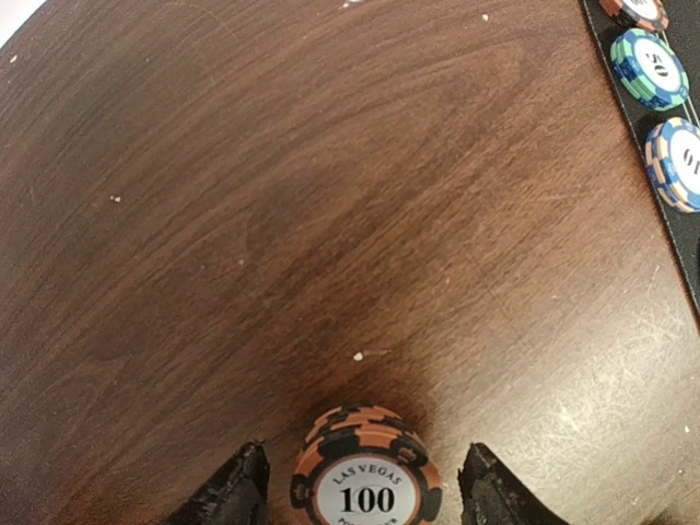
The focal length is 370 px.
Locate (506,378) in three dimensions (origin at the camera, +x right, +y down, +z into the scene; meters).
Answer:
(0.050, 0.035, 0.114)

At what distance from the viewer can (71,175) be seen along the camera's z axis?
0.405 ft

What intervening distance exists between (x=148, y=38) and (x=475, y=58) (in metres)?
0.145

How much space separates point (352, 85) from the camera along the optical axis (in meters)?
0.122

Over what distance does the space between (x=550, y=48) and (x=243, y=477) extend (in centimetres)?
18.5

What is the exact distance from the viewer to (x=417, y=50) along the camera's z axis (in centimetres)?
12.3

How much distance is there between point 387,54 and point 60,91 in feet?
0.529

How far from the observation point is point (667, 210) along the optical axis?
0.374ft

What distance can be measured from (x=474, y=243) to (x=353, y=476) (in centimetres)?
8.0

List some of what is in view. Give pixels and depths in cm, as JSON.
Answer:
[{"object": "orange-and-black chip", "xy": [366, 487], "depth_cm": 8.3}]

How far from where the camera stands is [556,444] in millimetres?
112

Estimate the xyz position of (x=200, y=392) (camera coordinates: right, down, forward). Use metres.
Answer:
(-0.056, 0.041, 0.116)

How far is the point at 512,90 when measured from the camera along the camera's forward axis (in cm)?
12.1

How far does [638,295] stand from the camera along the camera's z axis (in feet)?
0.376

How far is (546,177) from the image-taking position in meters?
0.118
